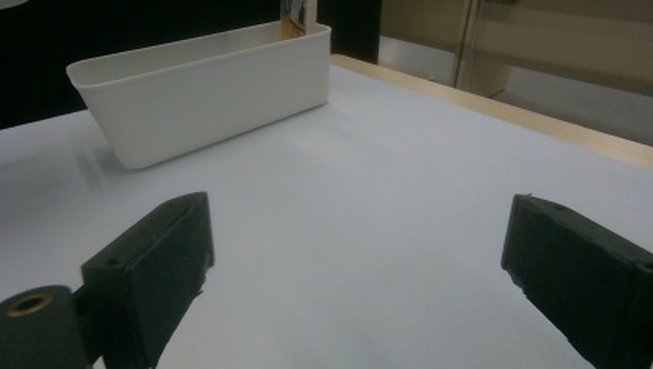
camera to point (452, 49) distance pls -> 1717mm
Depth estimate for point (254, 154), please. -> 358mm
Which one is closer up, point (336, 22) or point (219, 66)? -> point (219, 66)
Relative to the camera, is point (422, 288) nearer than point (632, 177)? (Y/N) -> Y
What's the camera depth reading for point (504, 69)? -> 1994mm
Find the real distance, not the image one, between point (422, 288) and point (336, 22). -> 1342mm
